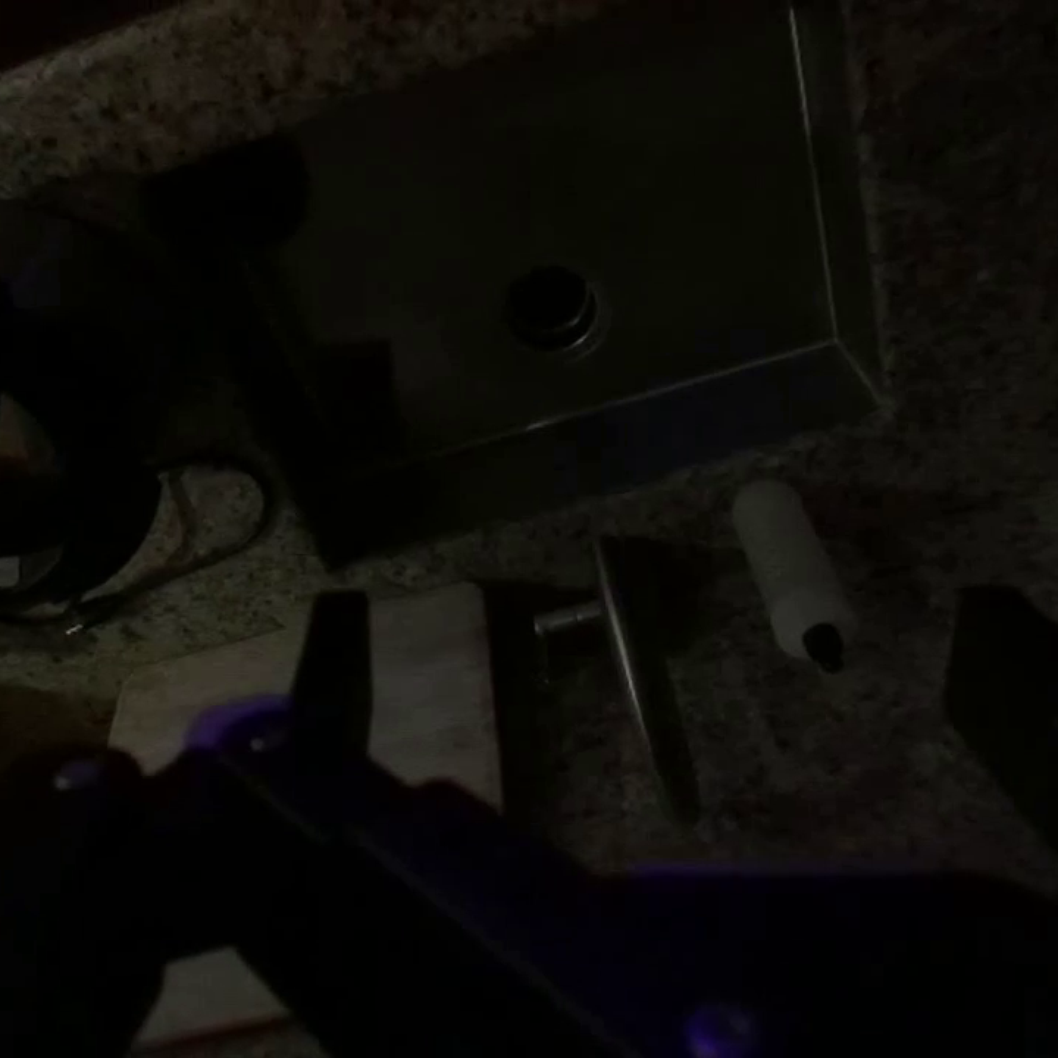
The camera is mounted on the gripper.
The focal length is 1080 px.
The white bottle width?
Edge to edge, the white bottle spans 6.5 centimetres.
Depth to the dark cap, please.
The dark cap has a depth from the camera of 84.7 centimetres.
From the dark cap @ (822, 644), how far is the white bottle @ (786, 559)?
The distance separating the dark cap and the white bottle is roughly 9.1 centimetres.
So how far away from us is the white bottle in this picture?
From the lens, the white bottle is about 90.9 centimetres away.
